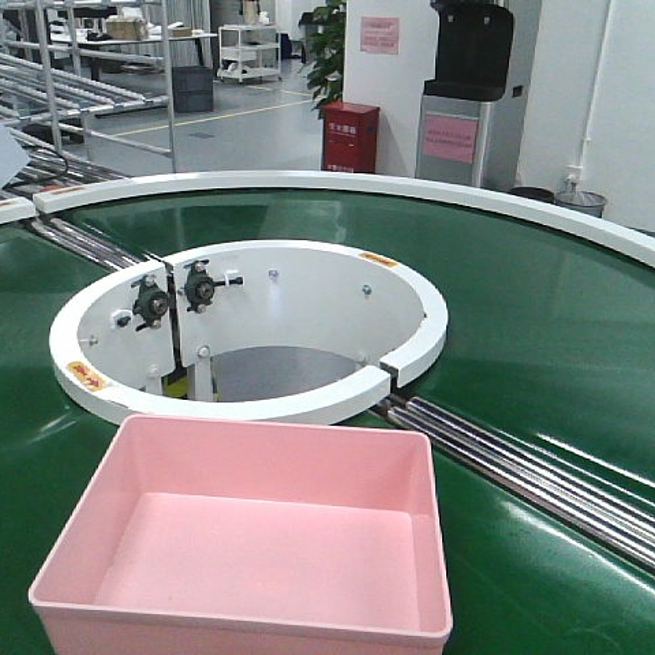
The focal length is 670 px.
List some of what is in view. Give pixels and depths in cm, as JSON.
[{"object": "pink plastic bin", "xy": [191, 535], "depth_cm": 70.0}, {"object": "grey water dispenser", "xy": [472, 115], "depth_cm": 328.3}, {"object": "metal roller rack", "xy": [52, 75], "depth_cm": 244.2}, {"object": "green curved conveyor belt", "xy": [592, 355], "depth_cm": 105.5}]
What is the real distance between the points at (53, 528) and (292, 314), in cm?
76.7
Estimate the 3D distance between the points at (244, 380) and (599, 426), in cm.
167.3
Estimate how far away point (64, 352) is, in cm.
96.9
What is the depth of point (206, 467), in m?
0.736
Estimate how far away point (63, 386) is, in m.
0.950
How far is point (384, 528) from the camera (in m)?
0.711
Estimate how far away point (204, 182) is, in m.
1.787
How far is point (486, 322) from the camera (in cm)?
113.5
